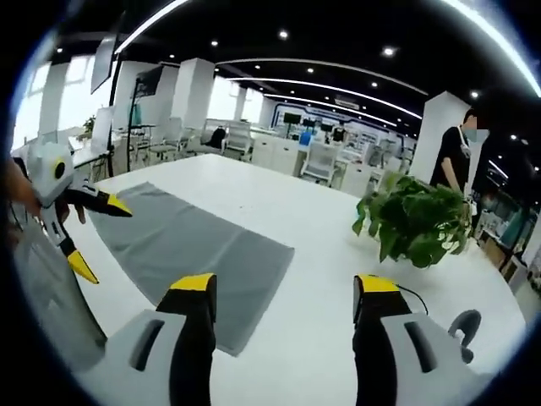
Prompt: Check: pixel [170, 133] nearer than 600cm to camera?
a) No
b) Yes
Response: b

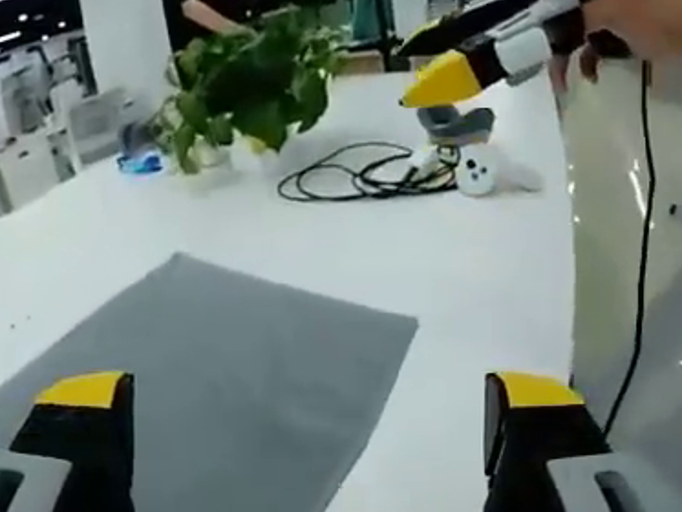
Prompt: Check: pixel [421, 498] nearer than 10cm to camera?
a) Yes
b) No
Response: b

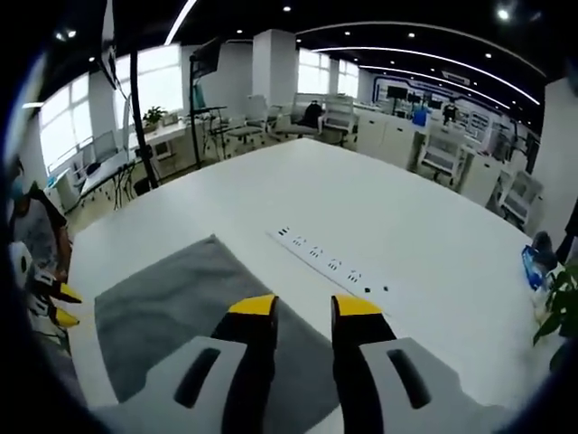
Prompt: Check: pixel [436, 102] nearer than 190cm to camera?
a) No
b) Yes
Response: a

